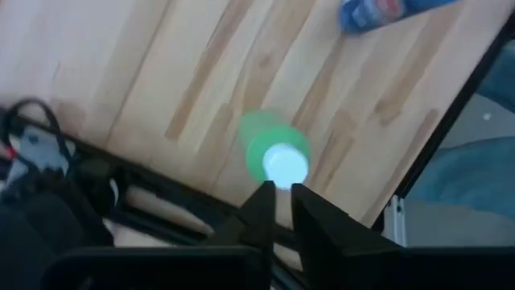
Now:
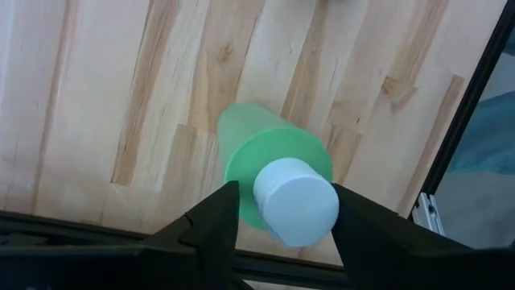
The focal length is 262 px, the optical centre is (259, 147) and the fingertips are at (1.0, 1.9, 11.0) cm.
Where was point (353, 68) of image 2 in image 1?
[356, 89]
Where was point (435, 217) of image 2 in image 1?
[401, 216]
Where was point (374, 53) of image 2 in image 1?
[374, 80]
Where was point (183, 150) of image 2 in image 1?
[221, 122]
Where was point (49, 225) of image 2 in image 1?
[115, 158]
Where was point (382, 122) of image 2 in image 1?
[372, 132]
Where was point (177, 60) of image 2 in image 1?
[231, 58]
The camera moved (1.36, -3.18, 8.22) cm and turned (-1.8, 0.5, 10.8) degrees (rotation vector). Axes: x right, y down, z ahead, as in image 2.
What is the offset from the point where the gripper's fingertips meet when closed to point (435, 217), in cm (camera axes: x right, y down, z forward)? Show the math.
Same point in image 1: (401, 216)
Lens distortion: small
With the camera's turn undone = (401, 216) rotated by (1.8, -0.5, -10.8) degrees = (407, 180)
Parallax in y = 180 - 217 = -37 px
Pixels from centre = 180 - 147 = 33 px
Depth = (focal length · move down - pixels from centre · move ahead) / parallax = (262 · (-3.18) - 33 · 8.22) / (-37) = (-833.16 - 271.26) / (-37) = -1104.42 / (-37) = 29.8 cm
Right of the camera ≈ 20.4 cm
Down from the camera ≈ 8.1 cm
Offset = (right, down, depth) - fingertips = (20.4, 8.1, 29.8) - (1.0, 1.9, 11.0) = (19.4, 6.2, 18.8) cm
Would closing now pinch that exact spot? no
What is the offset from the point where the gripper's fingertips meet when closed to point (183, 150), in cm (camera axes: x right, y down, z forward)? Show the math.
Same point in image 1: (221, 122)
Lens distortion: small
With the camera's turn undone = (221, 122) rotated by (1.8, -0.5, -10.8) degrees = (214, 122)
Parallax in x = 214 - 183 = 31 px
Pixels from centre = 214 - 259 = -45 px
Depth = (focal length · move right - pixels from centre · move ahead) / parallax = (262 · 1.36 - (-45) · 8.22) / 31 = (356.32 - (-369.9)) / 31 = 726.22 / 31 = 23.4 cm
Right of the camera = (x - centre x) · depth / focal length = (183 - 259) · 23.4 / 262 = -6.8 cm
Down from the camera = (y - centre y) · depth / focal length = (150 - 147) · 23.4 / 262 = 0.3 cm
Offset = (right, down, depth) - fingertips = (-6.8, 0.3, 23.4) - (1.0, 1.9, 11.0) = (-7.8, -1.6, 12.4) cm
Would closing now pinch that exact spot? no
